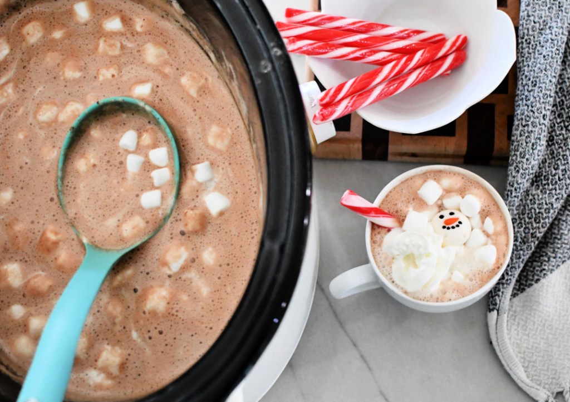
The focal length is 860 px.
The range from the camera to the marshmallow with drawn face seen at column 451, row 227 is 55 centimeters.
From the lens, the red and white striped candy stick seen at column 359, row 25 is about 58 centimeters away.
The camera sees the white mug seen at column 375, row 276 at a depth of 56 centimeters.
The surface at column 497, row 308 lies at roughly 58 centimeters from the camera.
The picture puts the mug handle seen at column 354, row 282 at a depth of 56 centimeters.
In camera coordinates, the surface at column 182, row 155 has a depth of 51 centimeters.
